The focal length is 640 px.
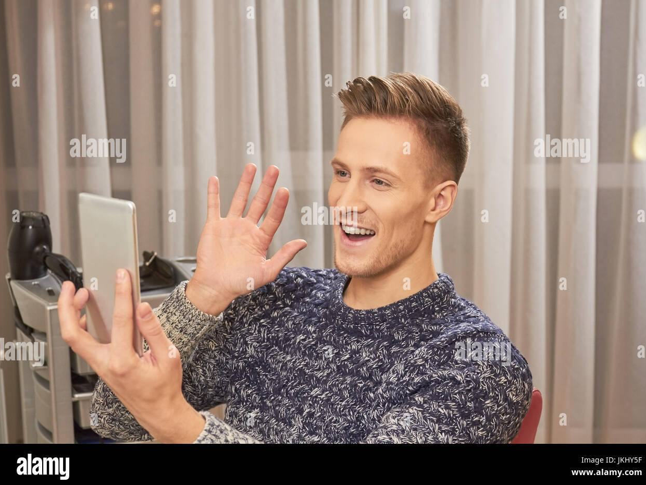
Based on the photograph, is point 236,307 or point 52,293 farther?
point 52,293

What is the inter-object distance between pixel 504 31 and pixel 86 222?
1762 mm

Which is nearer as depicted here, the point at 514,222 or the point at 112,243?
the point at 112,243

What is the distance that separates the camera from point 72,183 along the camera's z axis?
240cm

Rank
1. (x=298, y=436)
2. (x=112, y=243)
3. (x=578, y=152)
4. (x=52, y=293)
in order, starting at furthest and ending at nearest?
1. (x=578, y=152)
2. (x=52, y=293)
3. (x=298, y=436)
4. (x=112, y=243)

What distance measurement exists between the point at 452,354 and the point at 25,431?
1.34 meters

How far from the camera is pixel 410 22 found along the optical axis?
7.53 feet

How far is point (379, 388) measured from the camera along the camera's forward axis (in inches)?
42.6

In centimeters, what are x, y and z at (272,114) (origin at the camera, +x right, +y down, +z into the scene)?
(-18, -46, 233)

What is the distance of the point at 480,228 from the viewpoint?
2317 millimetres

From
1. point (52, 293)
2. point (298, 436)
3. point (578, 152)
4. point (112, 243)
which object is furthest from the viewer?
point (578, 152)

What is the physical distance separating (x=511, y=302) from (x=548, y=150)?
0.58 m

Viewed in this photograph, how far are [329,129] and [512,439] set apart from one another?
61.6 inches

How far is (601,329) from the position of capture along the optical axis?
2414 millimetres

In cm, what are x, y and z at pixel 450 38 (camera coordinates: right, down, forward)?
(47, -75, 235)

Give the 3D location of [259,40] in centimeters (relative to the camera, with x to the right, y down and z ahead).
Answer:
(-23, -75, 237)

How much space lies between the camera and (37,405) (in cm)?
173

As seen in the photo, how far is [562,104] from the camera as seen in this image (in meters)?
2.33

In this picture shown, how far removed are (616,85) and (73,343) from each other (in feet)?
7.05

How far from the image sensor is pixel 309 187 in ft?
7.68

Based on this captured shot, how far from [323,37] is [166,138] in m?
0.69

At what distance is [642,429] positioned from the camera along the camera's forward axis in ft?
7.70
